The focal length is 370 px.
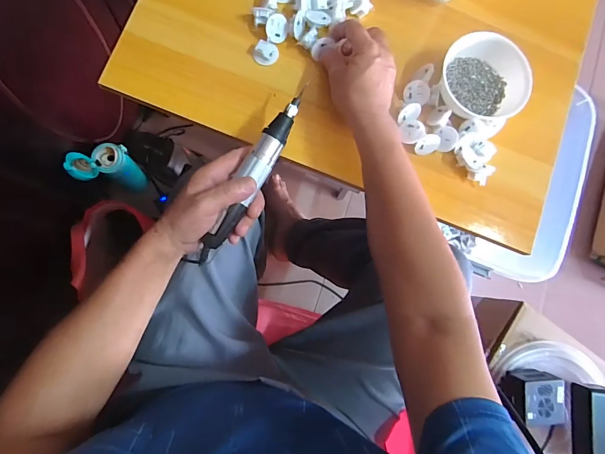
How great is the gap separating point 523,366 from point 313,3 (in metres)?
0.67

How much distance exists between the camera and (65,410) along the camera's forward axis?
33.3cm

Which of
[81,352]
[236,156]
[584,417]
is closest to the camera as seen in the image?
[81,352]

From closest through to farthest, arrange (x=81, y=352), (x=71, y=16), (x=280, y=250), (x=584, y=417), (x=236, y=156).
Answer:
1. (x=81, y=352)
2. (x=236, y=156)
3. (x=71, y=16)
4. (x=584, y=417)
5. (x=280, y=250)

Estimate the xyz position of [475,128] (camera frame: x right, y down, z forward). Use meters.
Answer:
(0.224, -0.129, 0.495)

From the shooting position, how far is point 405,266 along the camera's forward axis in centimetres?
37.7

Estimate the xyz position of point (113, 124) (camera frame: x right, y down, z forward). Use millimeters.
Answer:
(-410, -223, 782)

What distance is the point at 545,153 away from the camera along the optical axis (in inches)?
20.78

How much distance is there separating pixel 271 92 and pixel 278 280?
543 mm

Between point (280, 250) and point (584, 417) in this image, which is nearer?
point (584, 417)

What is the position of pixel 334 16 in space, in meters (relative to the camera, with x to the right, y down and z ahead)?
(0.041, -0.275, 0.486)

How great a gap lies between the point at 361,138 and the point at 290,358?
0.34 metres

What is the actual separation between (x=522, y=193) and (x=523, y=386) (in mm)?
319

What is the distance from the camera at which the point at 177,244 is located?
398 mm

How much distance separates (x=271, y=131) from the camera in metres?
0.42

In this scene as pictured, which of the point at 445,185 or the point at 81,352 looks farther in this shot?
the point at 445,185

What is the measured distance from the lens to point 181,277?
0.46m

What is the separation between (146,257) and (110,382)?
133 millimetres

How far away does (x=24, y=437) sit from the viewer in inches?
11.94

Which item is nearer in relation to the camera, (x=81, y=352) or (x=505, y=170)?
(x=81, y=352)

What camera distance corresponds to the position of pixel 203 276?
0.46 m

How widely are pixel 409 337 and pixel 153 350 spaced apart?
30.7 centimetres

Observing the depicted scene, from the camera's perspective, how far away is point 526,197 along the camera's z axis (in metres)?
0.49
